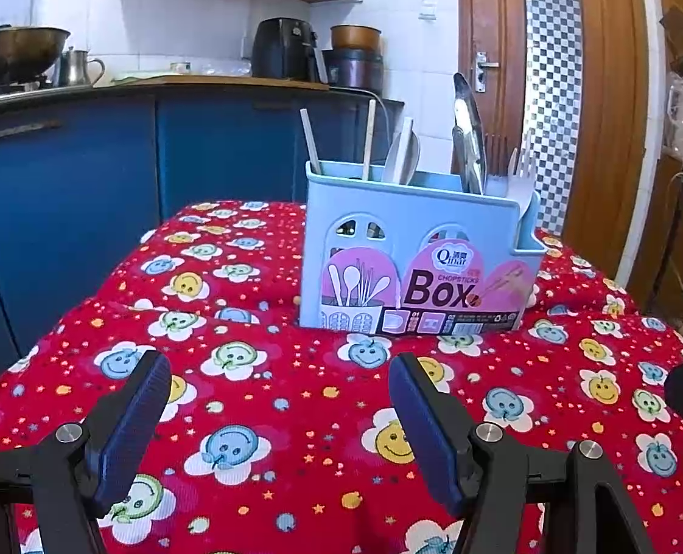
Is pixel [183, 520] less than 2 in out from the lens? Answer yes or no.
No

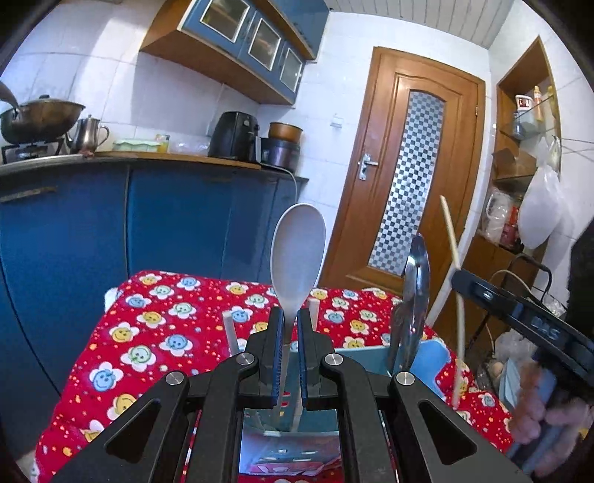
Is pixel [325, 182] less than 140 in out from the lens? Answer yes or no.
Yes

